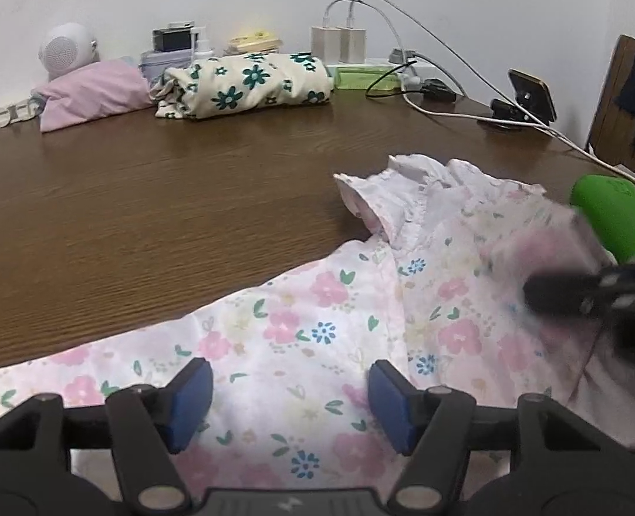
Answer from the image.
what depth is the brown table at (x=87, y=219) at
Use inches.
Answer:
10.8 in
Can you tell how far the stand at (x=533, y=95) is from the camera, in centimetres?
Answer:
49.1 cm
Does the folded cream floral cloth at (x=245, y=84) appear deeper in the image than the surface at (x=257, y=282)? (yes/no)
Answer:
yes
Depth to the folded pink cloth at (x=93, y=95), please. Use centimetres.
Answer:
46.1 cm
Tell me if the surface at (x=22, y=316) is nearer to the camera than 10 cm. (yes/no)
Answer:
no
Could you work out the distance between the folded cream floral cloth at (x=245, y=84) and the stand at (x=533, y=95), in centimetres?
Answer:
36.3 cm
